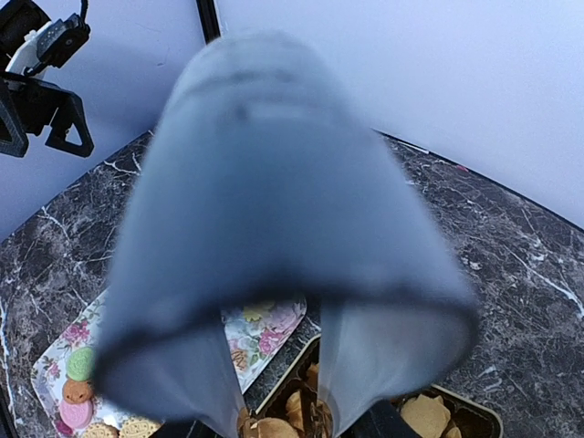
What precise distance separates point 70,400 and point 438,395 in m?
0.350

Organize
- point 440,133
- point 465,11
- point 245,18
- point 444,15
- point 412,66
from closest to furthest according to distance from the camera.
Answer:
1. point 465,11
2. point 444,15
3. point 412,66
4. point 440,133
5. point 245,18

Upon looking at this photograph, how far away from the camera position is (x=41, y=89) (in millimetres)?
237

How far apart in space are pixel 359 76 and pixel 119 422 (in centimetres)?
61.0

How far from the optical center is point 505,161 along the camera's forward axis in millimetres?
405

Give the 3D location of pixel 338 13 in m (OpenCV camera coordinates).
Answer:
(0.092, -0.350, 0.447)

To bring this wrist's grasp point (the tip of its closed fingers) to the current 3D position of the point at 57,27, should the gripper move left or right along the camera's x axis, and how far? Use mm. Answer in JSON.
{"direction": "left", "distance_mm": 207}

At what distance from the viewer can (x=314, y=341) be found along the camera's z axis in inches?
9.80

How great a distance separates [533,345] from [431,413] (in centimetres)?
17.2

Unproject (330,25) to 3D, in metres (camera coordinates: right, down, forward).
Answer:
(0.083, -0.341, 0.472)

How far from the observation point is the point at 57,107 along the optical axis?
10.75 inches

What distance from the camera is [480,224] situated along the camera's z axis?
1.192 ft

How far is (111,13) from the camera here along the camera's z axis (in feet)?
1.542

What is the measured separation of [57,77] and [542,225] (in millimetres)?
867

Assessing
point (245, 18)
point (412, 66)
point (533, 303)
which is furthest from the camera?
point (245, 18)

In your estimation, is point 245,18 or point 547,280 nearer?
point 547,280

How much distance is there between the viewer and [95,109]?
1.797 ft

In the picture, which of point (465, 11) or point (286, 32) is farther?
point (286, 32)

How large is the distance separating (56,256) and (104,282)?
0.128 m

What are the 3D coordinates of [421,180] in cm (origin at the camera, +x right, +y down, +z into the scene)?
(20.3, -5.8, 42.9)

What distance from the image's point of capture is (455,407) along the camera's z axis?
187 mm

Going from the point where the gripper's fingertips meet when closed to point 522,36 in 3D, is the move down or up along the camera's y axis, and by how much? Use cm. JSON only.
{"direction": "up", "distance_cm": 29.1}

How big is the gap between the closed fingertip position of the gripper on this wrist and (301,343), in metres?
0.206

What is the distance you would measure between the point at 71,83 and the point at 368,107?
22.90 inches

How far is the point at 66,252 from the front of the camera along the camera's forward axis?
407 mm

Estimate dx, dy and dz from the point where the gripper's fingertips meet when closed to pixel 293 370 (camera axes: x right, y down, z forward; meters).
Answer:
(0.007, 0.067, 0.134)

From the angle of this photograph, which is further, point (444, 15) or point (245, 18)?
point (245, 18)
